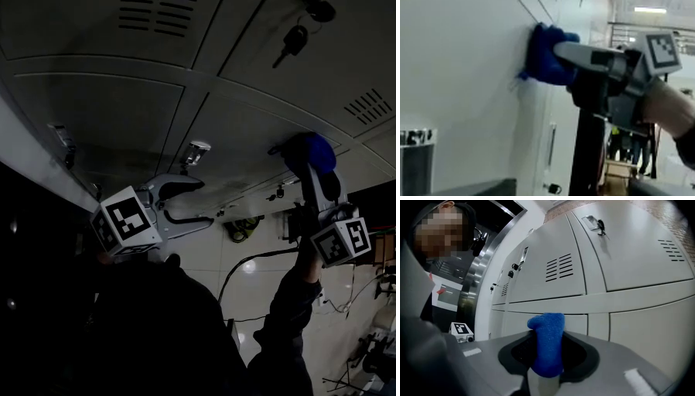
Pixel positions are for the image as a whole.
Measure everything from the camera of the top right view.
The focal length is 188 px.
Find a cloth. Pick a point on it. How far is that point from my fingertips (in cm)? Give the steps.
Where the fingertips would meet: pixel (587, 181), depth ~ 11.0 cm
Cloth: pixel (546, 53), depth ~ 24.7 cm
Ahead = object depth - fingertip depth = 24.7 - 11.0 = 13.7 cm
Right of the fingertips ~ -4.5 cm
Down from the fingertips ~ -10.8 cm
Straight-line distance = sqrt(ahead**2 + right**2 + down**2) = sqrt(13.7**2 + (-4.5)**2 + (-10.8)**2) = 18.0 cm
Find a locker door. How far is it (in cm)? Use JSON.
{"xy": [445, 39], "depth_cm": 12.3}
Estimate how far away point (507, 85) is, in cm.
21.1
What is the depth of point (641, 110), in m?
0.271
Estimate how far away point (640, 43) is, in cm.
26.3
